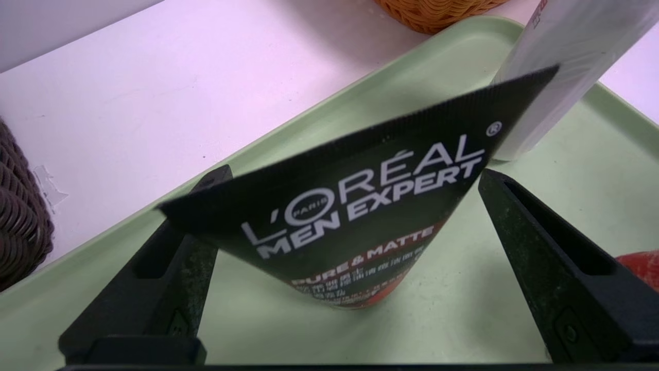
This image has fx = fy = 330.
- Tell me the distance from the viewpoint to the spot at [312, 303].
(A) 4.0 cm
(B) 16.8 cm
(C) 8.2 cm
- (B)
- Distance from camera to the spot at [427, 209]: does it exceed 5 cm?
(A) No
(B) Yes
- (B)
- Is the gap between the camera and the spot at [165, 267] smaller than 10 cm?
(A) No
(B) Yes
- (B)
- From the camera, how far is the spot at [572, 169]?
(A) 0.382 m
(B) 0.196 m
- (B)
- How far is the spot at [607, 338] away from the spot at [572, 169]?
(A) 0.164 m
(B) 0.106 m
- (A)
